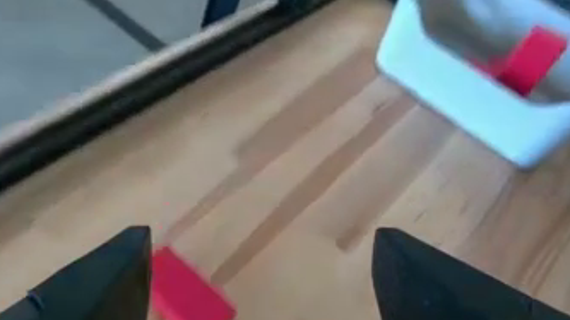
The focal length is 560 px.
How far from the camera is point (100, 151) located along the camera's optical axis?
0.385m

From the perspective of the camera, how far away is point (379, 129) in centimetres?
49.6

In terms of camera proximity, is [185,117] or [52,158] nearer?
[52,158]

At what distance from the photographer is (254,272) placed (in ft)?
1.182

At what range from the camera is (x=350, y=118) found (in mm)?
493

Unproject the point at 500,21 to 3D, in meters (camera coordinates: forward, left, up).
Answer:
(0.600, -0.221, 0.143)

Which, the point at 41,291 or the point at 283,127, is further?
the point at 283,127

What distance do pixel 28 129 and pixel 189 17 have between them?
1.671 metres

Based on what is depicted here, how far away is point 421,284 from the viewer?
0.090m

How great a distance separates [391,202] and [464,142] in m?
0.120

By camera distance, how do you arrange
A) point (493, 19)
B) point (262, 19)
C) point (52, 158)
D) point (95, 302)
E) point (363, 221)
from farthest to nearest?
point (493, 19) → point (262, 19) → point (363, 221) → point (52, 158) → point (95, 302)

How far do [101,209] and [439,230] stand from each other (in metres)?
0.251

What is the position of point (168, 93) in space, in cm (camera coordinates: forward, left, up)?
(44.1, 9.4, 5.4)

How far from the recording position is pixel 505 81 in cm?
53.7

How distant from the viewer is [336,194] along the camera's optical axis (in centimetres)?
42.9

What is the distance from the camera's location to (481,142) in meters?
0.526

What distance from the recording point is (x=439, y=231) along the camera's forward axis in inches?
17.15

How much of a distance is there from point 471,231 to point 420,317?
0.377 meters

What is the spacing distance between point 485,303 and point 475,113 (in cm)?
46.5

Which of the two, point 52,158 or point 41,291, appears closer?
point 41,291

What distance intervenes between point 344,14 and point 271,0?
0.093 m

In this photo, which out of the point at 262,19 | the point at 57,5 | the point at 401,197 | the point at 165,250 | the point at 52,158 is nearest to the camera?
the point at 165,250

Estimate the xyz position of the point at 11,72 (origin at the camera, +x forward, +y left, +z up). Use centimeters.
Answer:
(153.8, 80.0, 25.6)
